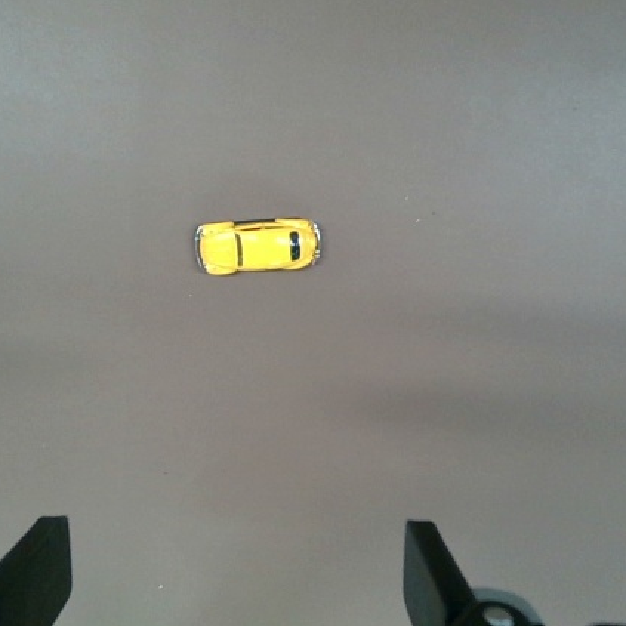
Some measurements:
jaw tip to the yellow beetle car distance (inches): 14
